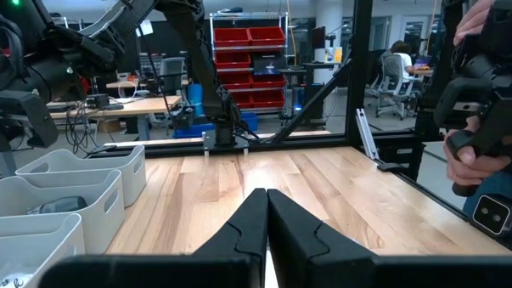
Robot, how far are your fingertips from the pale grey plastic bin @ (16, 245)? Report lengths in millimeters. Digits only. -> 371
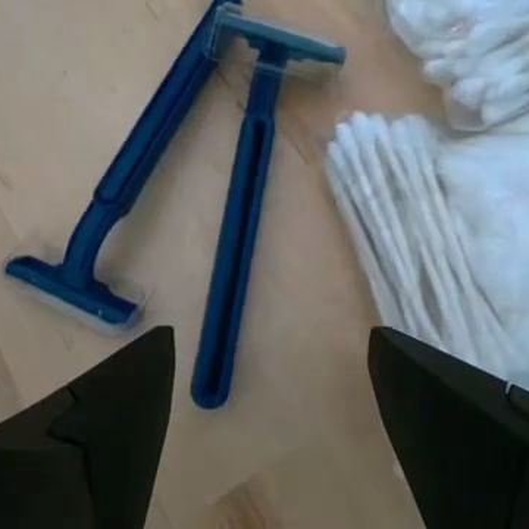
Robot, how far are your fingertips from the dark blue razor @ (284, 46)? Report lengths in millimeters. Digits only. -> 93
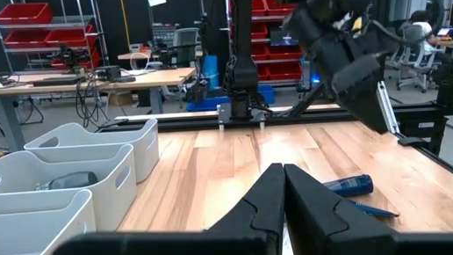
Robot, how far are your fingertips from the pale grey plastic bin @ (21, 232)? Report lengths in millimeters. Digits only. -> 382
